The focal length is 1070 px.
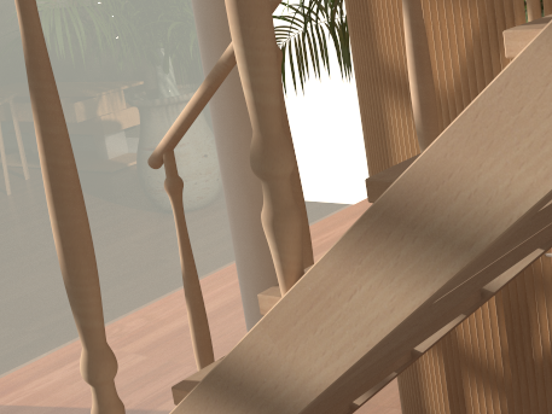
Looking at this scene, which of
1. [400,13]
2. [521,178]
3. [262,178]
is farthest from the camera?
[400,13]

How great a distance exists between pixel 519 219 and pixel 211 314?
386 cm

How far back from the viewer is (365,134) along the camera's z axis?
2919 millimetres

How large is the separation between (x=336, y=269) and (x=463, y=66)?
4.10 feet

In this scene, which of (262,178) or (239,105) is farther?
(239,105)

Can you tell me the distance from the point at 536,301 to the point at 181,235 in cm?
99

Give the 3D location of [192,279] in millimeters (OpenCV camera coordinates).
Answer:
(-220, 192, 2941)

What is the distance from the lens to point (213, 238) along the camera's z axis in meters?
5.41

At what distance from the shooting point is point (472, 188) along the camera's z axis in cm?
108

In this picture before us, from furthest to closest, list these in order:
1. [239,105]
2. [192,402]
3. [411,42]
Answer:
[239,105], [411,42], [192,402]

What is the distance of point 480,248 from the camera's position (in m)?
1.10

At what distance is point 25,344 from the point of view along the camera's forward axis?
4652 millimetres

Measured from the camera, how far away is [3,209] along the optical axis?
4.52 m

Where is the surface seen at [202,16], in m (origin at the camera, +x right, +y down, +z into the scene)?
(-0.20, -0.53, 2.96)

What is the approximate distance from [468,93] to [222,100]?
2.79 feet

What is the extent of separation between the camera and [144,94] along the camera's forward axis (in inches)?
197

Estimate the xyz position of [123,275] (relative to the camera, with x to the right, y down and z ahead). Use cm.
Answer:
(-68, 31, 501)

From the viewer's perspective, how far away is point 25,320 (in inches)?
183

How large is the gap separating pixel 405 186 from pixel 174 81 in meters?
4.10

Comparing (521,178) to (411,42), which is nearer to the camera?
(521,178)

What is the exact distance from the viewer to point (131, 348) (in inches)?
182

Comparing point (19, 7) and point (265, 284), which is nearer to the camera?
point (19, 7)

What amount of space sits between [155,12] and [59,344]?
1.55 meters
